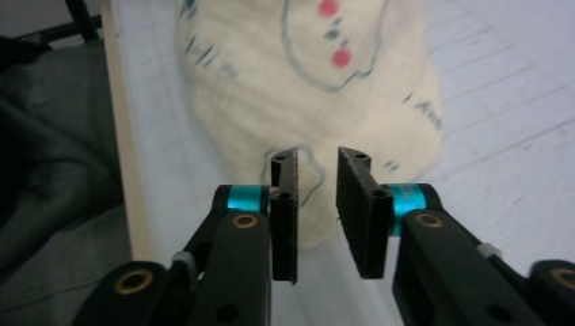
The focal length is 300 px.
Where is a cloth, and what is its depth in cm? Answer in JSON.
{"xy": [285, 87], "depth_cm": 13.7}
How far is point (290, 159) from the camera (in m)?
0.091
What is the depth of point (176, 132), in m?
0.174
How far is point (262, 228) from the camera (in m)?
0.065
